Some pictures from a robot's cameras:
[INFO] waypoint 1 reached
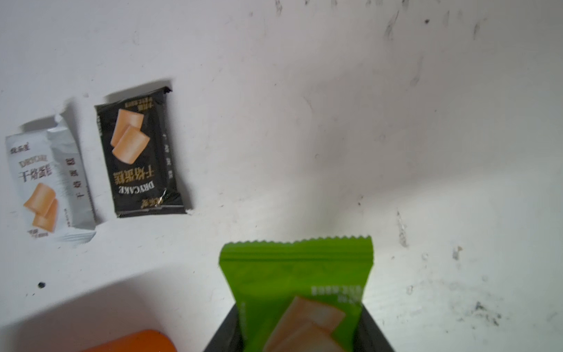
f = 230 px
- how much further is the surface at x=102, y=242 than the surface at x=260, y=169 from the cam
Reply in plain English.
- 34 mm more distance.
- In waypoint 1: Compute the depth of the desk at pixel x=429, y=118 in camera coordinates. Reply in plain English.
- It's 129 mm away.
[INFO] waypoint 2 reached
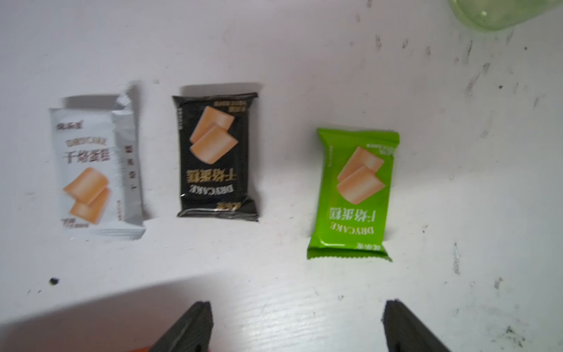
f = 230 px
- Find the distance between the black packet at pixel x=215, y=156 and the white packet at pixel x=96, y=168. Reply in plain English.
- Just about 77 mm.
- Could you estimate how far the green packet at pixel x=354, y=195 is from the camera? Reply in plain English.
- The green packet at pixel x=354, y=195 sits about 142 mm away.
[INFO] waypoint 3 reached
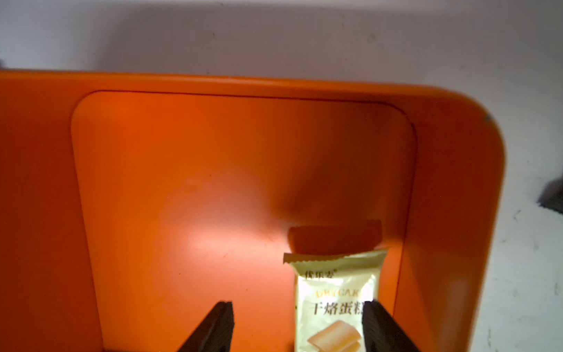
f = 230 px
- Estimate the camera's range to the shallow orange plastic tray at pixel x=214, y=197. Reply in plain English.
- Its depth is about 131 mm.
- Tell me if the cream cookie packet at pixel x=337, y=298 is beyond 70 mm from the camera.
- yes
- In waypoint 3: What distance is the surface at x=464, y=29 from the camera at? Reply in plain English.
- It's 105 mm away.
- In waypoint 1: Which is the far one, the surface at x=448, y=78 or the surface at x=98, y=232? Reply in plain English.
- The surface at x=98, y=232, by depth.
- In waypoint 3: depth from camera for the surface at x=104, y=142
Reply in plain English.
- Around 128 mm.
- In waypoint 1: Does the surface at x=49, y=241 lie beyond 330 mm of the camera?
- no
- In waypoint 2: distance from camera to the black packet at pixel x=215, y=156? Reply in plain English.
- It's about 147 mm away.
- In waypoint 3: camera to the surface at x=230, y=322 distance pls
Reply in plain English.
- It's roughly 94 mm from the lens.
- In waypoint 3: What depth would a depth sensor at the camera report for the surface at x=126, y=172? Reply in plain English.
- The depth is 131 mm.
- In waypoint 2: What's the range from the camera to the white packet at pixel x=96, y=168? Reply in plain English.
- It's 153 mm away.
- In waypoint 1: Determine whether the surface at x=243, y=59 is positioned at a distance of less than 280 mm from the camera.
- yes
